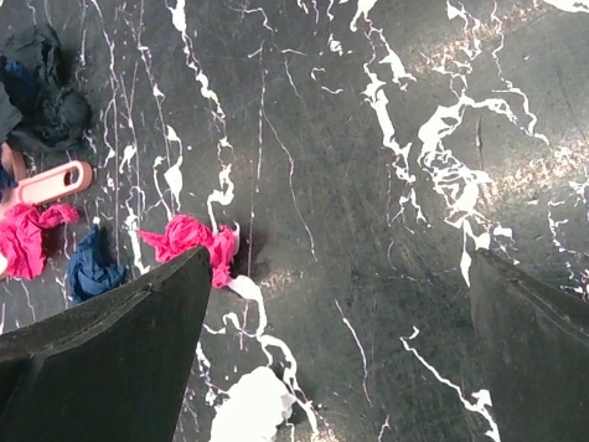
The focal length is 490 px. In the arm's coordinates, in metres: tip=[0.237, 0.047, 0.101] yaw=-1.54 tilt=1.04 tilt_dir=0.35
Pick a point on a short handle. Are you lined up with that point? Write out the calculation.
Short handle: pixel (72, 176)
Where the gripper would land if lowered straight down: (430, 256)
Error right in the picture: about -0.272 m
Error up in the picture: about 0.054 m
Picture right, in the arm's axes = (cos(yaw), sin(yaw)) = (cos(-1.54), sin(-1.54)) = (0.031, -1.000)
Picture up, in the arm's axes = (-sin(yaw), cos(yaw)) = (1.000, 0.031)
Move = error right * picture right + error up * picture up = -0.272 * (0.031, -1.000) + 0.054 * (1.000, 0.031) = (0.046, 0.274) m
Goal = tip + move = (0.237, 0.047) + (0.046, 0.274) = (0.283, 0.321) m
Distance to move = sqrt(0.046^2 + 0.274^2) = 0.278 m
Lined up (within 0.02 m)? 0.278 >= 0.02, so no
